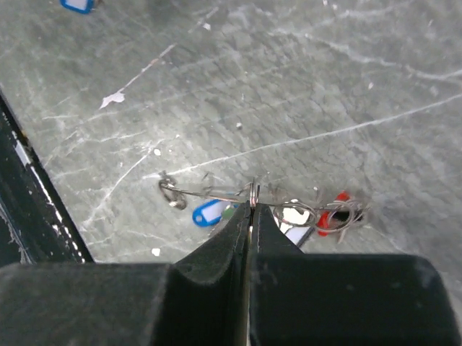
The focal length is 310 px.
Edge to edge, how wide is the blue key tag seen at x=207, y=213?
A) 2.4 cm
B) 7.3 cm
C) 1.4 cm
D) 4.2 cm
A)
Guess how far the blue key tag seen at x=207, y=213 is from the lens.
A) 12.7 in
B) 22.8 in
A)
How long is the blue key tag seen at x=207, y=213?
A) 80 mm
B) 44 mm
B)
